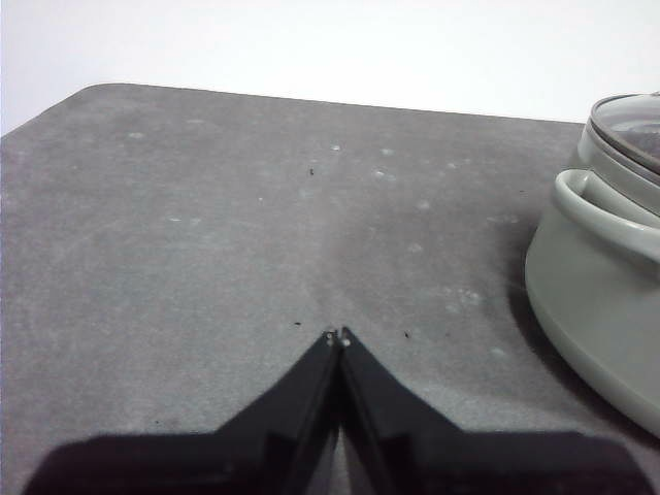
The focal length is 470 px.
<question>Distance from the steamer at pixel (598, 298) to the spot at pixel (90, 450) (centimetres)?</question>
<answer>My estimate is 25.4cm.</answer>
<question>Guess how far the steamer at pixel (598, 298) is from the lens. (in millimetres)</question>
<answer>I'd estimate 247mm.</answer>
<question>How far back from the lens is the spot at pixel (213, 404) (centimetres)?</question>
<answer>I'd estimate 25.3cm.</answer>
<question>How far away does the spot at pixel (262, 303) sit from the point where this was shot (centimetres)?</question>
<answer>Maybe 32.5cm.</answer>
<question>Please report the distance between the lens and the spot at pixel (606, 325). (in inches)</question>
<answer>9.7in from the camera.</answer>
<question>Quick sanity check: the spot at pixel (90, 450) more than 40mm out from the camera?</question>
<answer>Yes.</answer>
